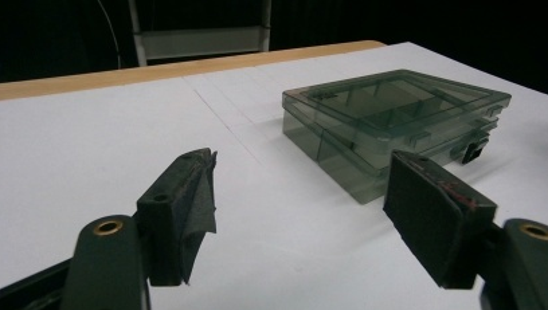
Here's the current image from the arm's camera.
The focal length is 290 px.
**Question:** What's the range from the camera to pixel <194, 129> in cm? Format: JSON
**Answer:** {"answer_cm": 40.2}

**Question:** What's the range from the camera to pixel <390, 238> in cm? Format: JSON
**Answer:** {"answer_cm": 28.2}

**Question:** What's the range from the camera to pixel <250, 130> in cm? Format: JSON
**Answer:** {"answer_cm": 41.4}

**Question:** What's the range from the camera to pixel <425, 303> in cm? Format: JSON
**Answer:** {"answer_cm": 23.2}

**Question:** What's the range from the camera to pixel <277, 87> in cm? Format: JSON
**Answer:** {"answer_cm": 53.5}

